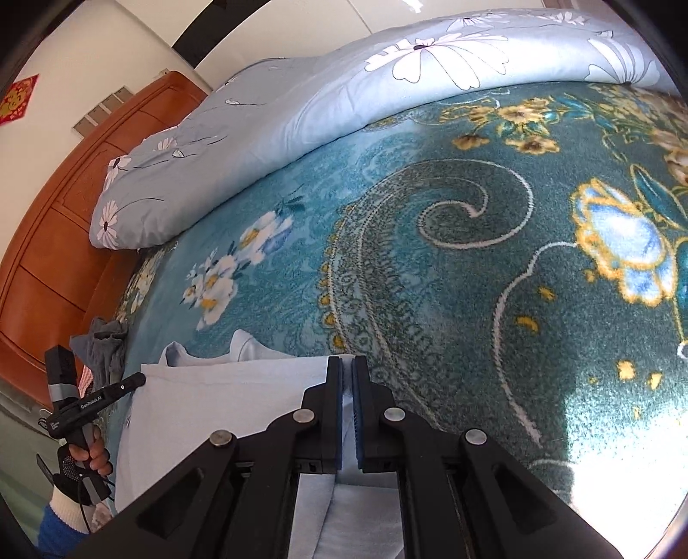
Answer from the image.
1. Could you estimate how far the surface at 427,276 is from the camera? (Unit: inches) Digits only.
5.4
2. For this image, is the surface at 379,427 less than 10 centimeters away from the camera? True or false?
True.
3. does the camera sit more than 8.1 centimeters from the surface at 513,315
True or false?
True.
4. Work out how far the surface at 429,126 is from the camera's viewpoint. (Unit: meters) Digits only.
0.208
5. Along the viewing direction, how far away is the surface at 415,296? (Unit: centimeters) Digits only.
13.6
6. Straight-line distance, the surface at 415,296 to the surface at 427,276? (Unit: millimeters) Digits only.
13
